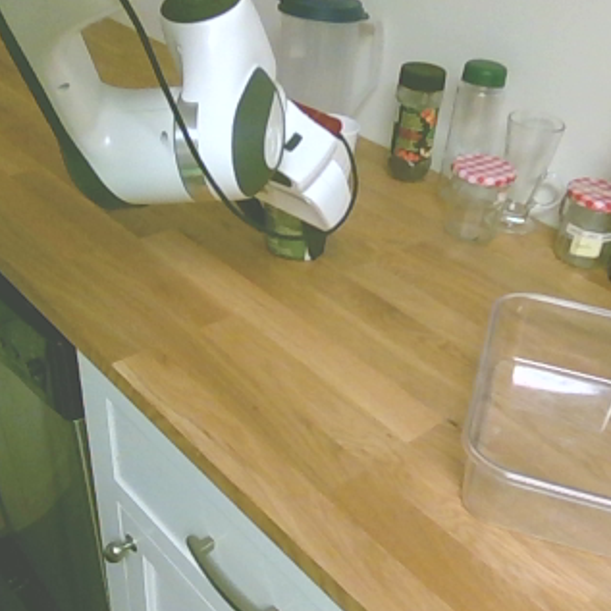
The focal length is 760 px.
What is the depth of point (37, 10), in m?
0.470
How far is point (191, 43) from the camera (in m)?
0.600
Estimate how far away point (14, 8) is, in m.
0.478
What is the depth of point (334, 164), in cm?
74.6
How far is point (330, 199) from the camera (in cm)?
75.1
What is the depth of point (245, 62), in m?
0.622
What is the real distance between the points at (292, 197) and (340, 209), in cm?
5.2
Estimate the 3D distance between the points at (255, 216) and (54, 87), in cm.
36.4
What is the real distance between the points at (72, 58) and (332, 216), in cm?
29.1
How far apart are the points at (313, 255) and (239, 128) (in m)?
0.299
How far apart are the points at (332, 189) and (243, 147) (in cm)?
15.9
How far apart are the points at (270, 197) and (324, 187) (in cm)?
9.0
